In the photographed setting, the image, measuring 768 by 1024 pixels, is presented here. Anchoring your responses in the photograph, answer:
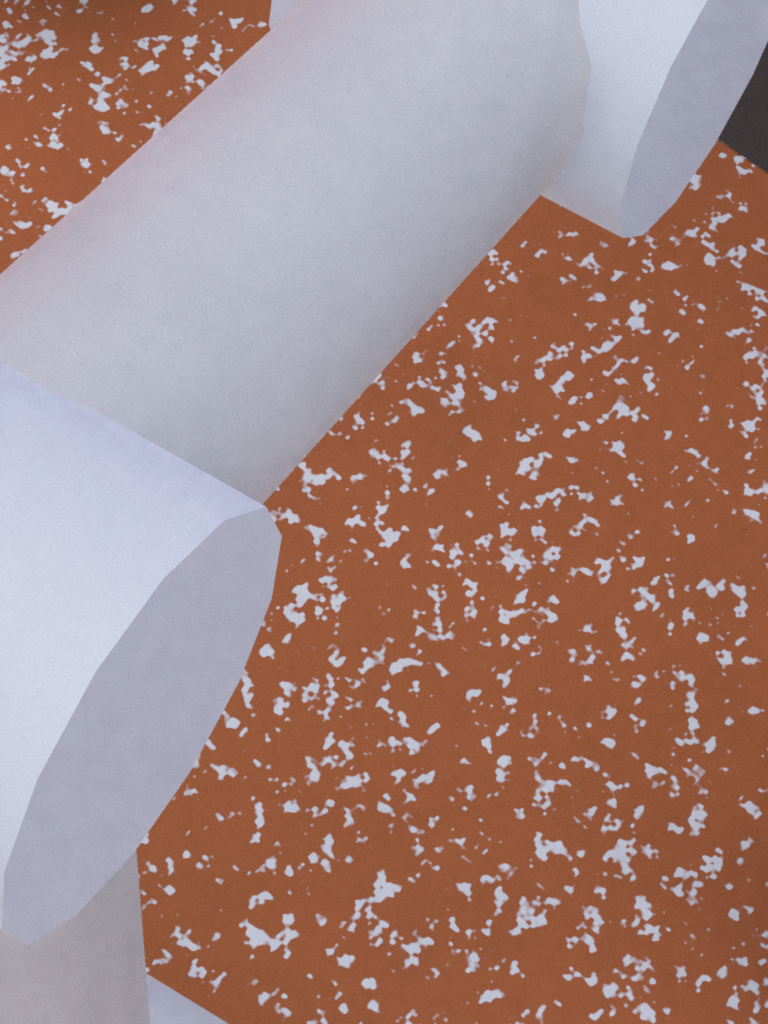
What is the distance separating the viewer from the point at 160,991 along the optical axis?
2.795ft

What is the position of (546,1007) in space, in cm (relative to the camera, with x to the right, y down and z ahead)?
(5.5, 16.7, 98.4)

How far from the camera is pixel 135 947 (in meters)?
0.746

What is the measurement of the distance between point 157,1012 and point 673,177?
10.96 inches

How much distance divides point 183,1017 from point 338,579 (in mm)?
249

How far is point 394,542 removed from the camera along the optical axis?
1.064m

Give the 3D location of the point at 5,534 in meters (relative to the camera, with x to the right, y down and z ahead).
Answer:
(-0.071, 0.004, 0.546)

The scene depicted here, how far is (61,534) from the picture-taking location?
54.6 cm

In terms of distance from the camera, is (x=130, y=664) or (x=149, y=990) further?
(x=149, y=990)

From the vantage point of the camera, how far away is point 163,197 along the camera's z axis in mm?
636

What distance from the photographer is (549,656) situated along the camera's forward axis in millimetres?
1044

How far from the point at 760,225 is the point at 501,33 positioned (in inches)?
17.22

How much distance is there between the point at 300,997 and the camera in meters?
0.985

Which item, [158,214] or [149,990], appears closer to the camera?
[158,214]

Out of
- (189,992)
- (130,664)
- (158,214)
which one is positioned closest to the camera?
(130,664)

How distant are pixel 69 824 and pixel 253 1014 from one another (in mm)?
429

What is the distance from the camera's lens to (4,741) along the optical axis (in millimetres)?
536

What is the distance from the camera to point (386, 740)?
1028 mm

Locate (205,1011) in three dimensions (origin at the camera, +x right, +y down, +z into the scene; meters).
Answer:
(-0.052, 0.146, 0.853)

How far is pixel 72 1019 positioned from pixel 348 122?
0.759 feet

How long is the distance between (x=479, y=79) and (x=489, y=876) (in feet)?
1.264

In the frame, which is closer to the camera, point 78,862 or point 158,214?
point 78,862

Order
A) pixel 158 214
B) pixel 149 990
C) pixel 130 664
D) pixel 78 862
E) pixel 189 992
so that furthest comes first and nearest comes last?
pixel 189 992 > pixel 149 990 > pixel 158 214 > pixel 78 862 > pixel 130 664
